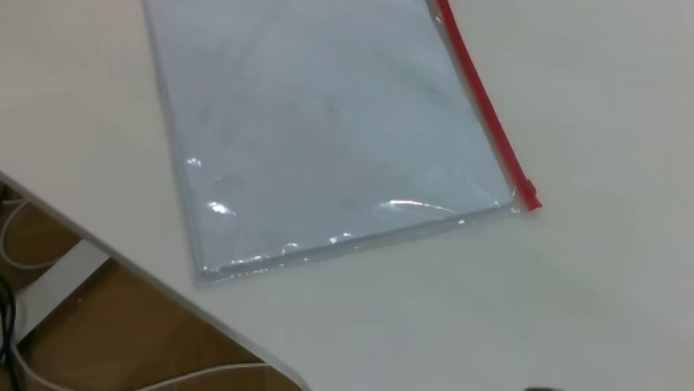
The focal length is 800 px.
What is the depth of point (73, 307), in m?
1.367
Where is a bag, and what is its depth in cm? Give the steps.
Position in the image: (315, 98)
Endpoints: (165, 118), (466, 50)
Size in the image = √((466 − 165)² + (118 − 50)²) = 309 px
Physical size ≈ 23.5 cm
Distance = focal length × physical size / size in the image = 800 × 23.5 / 309 = 60.8 cm
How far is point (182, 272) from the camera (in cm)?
52.1
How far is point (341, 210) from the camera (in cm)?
55.3
